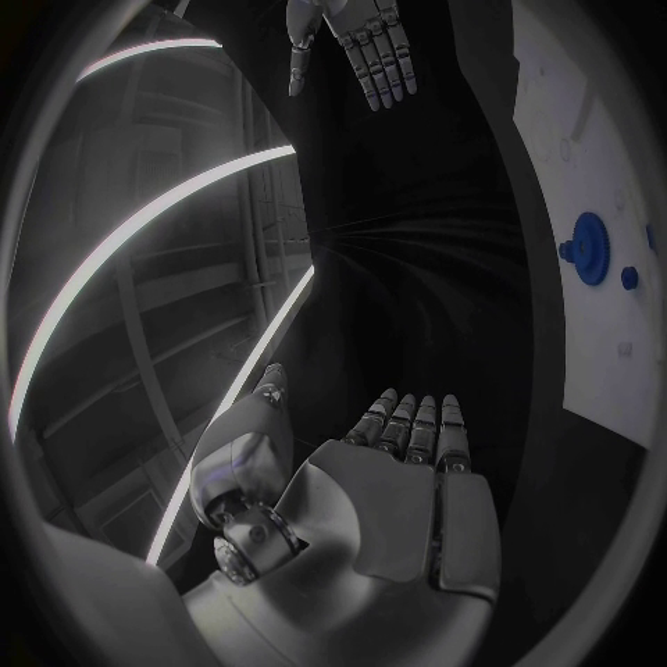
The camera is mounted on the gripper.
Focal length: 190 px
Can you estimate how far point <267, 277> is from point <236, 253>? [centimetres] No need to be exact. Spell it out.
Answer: fifty-two centimetres
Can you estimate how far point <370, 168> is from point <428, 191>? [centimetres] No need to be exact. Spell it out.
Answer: thirty-eight centimetres
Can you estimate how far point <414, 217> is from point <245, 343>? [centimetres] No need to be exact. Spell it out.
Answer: two hundred forty-three centimetres
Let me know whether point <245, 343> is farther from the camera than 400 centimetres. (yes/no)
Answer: no
